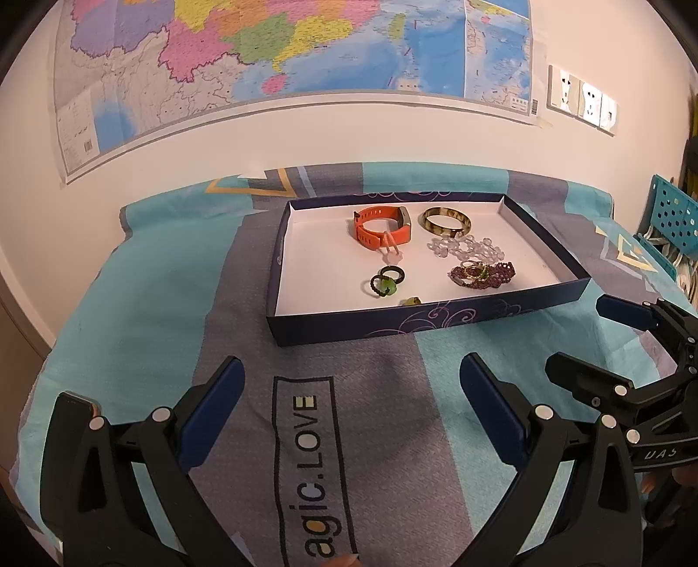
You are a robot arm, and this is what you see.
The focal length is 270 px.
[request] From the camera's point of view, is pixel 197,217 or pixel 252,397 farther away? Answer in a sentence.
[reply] Between pixel 252,397 and pixel 197,217, the one lying at greater depth is pixel 197,217.
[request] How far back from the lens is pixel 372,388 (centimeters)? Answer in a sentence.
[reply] The depth of pixel 372,388 is 16.1 centimeters.
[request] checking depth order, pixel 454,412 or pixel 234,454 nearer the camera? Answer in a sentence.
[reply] Looking at pixel 454,412 and pixel 234,454, the camera sits closer to pixel 234,454.
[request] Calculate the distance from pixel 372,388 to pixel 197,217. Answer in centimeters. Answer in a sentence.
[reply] distance from pixel 372,388 to pixel 197,217 is roughly 37.0 centimeters
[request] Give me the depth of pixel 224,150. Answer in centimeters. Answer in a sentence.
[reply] The z-distance from the camera to pixel 224,150 is 33.6 centimeters.
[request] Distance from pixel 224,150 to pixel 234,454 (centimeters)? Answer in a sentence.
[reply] In the real scene, pixel 234,454 and pixel 224,150 are separated by 38.7 centimeters, point to point.
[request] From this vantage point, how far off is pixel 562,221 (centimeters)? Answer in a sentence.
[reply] Seen from the camera, pixel 562,221 lies at a depth of 32.5 centimeters.
